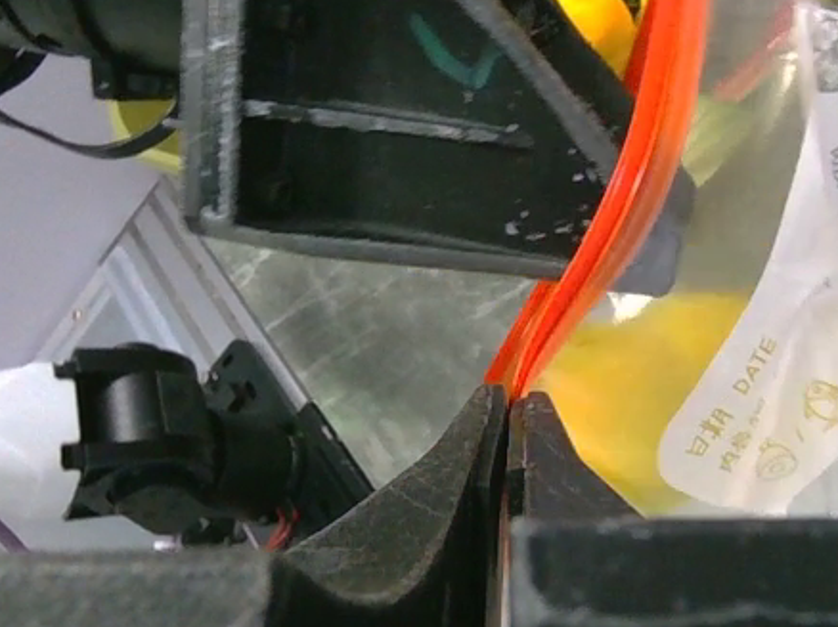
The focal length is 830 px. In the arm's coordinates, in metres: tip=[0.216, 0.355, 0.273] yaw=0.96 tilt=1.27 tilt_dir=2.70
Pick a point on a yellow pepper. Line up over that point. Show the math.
Yellow pepper: at (594, 6)
Going straight down, the gripper lands at: (827, 528)
Offset right in the picture ≈ -0.064 m
Offset up in the picture ≈ 0.241 m
Picture right, in the arm's axes = (cos(yaw), sin(yaw)) = (cos(0.96), sin(0.96)) = (0.574, 0.819)
Picture up, in the arm's axes = (-sin(yaw), cos(yaw)) = (-0.819, 0.574)
Move = offset right × picture right + offset up × picture up = -0.064 × (0.574, 0.819) + 0.241 × (-0.819, 0.574) = (-0.234, 0.086) m
Goal = tip + move = (0.216, 0.355) + (-0.234, 0.086) = (-0.018, 0.441) m
Length of the move = √((-0.234)² + 0.086²) = 0.249 m
Lined up before the move (within 0.02 m)? 0.249 ≥ 0.02, so no
